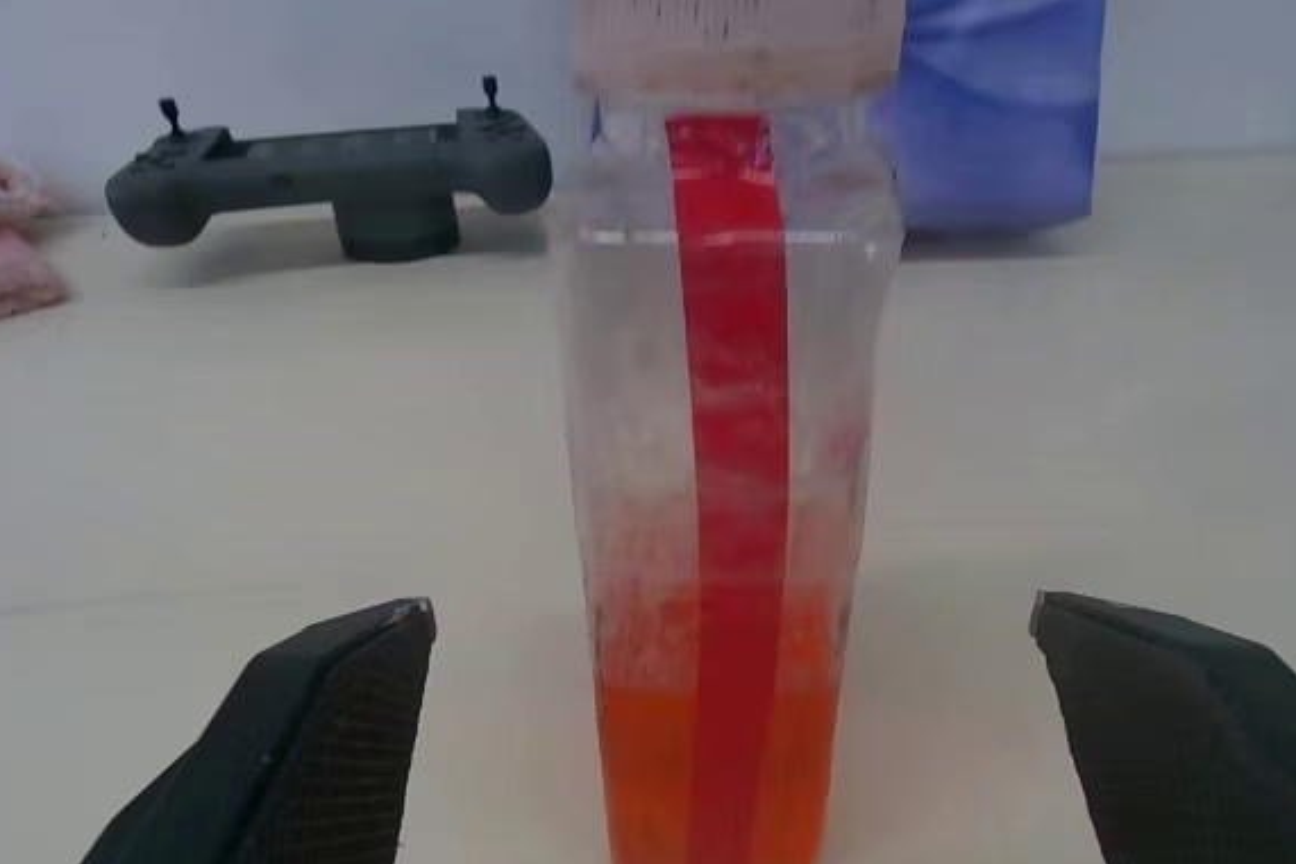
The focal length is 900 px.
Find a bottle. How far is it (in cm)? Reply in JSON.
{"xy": [720, 454], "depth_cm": 12.1}
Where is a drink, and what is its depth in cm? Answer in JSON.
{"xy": [711, 792], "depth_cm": 15.5}
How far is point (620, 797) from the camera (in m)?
0.159
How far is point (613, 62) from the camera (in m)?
0.114
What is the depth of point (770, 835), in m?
0.161
